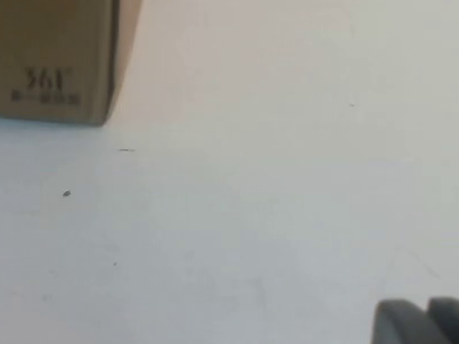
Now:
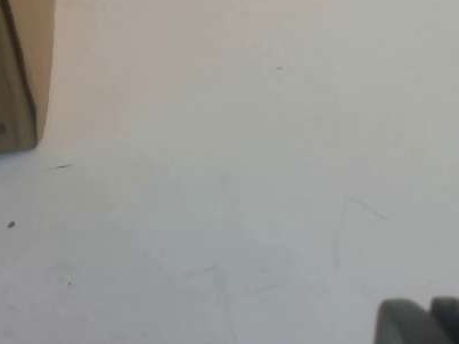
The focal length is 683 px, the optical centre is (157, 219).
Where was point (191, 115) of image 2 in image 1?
[259, 131]
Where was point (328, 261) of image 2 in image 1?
[369, 303]
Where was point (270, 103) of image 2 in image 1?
[338, 137]
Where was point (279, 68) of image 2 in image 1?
[353, 106]
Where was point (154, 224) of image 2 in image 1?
[204, 227]
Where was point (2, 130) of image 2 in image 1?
[76, 102]
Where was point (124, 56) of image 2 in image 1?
[203, 59]
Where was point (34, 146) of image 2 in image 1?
[101, 124]
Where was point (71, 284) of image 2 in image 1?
[114, 264]
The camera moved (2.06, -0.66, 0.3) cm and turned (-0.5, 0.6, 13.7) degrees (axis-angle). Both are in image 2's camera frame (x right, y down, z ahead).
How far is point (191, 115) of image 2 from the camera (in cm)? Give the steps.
Same point in image 1: (259, 131)
Lens distortion: small
Without the rotation = (259, 131) rotated by (0.5, -0.6, -13.7) degrees = (227, 104)
Disparity in x = 227 - 191 = 36 px
Pixels from centre = 227 - 157 = 70 px
Depth = (focal length * move right - pixels from centre * move ahead) / disparity = (683 * 2.06 - 70 * 0.3) / 36 = (1406.98 - 21) / 36 = 1385.98 / 36 = 38.5 cm
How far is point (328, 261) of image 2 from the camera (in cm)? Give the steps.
Same point in image 1: (369, 303)
Lens distortion: small
Without the rotation = (369, 303) rotated by (0.5, -0.6, -13.7) degrees = (374, 245)
Disparity in x = 374 - 328 = 46 px
Pixels from centre = 374 - 157 = 217 px
Depth = (focal length * move right - pixels from centre * move ahead) / disparity = (683 * 2.06 - 217 * 0.3) / 46 = (1406.98 - 65.1) / 46 = 1341.88 / 46 = 29.2 cm
